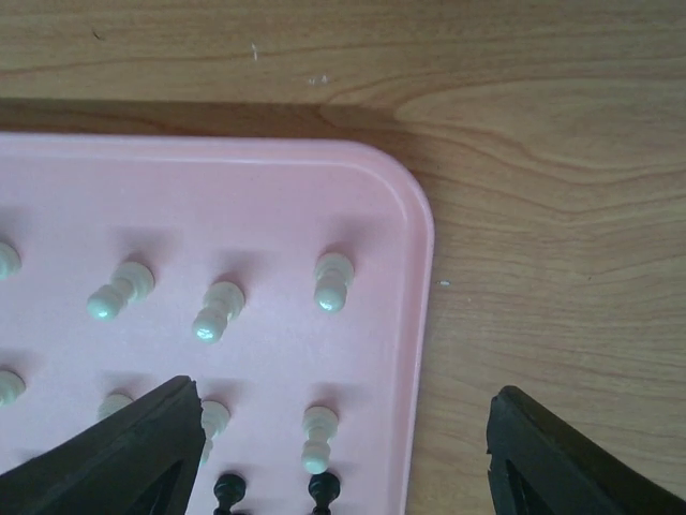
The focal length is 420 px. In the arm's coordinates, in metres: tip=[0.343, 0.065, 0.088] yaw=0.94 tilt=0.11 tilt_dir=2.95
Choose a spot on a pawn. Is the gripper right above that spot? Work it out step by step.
Pawn: at (132, 281)
Going straight down, the gripper lands at: (358, 280)
Gap right in the picture ≈ -0.087 m
Gap up in the picture ≈ 0.001 m
Picture right, in the arm's axes = (cos(yaw), sin(yaw)) = (cos(0.94), sin(0.94)) = (0.590, 0.808)
Picture up, in the arm's axes = (-sin(yaw), cos(yaw)) = (-0.808, 0.590)
Move = gap right × picture right + gap up × picture up = -0.087 × (0.590, 0.808) + 0.001 × (-0.808, 0.590) = (-0.052, -0.070) m
Goal = tip + move = (0.343, 0.065) + (-0.052, -0.070) = (0.291, -0.005) m
Distance to move = √((-0.052)² + (-0.070)²) = 0.087 m
Lined up (within 0.02 m)? 0.087 ≥ 0.02, so no
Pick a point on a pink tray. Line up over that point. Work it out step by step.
Pink tray: at (206, 208)
Going straight down, the gripper lands at: (358, 280)
Gap right in the picture ≈ -0.058 m
Gap up in the picture ≈ 0.027 m
Picture right, in the arm's axes = (cos(yaw), sin(yaw)) = (cos(0.94), sin(0.94)) = (0.590, 0.808)
Picture up, in the arm's axes = (-sin(yaw), cos(yaw)) = (-0.808, 0.590)
Move = gap right × picture right + gap up × picture up = -0.058 × (0.590, 0.808) + 0.027 × (-0.808, 0.590) = (-0.056, -0.031) m
Goal = tip + move = (0.343, 0.065) + (-0.056, -0.031) = (0.287, 0.034) m
Distance to move = √((-0.056)² + (-0.031)²) = 0.064 m
Lined up already (within 0.02 m)? 0.064 ≥ 0.02, so no
